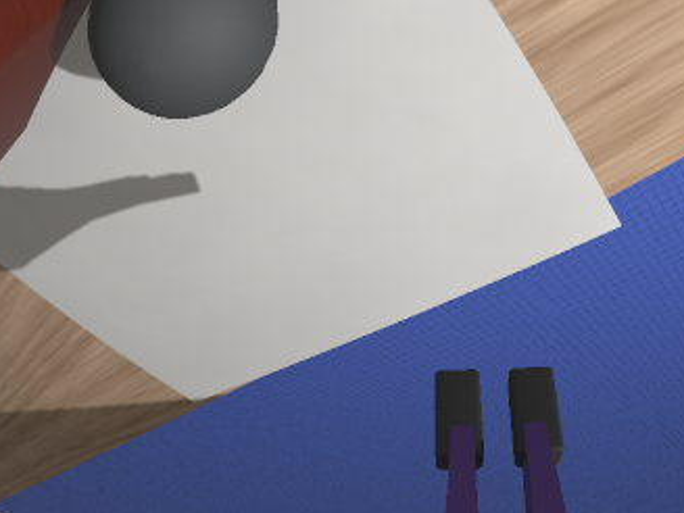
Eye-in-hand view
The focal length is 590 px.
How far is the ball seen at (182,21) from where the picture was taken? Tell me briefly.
Around 13.6 cm.
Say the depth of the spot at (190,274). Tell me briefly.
Depth: 28.4 cm.
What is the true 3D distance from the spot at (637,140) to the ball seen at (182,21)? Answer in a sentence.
The distance is about 16.7 cm.
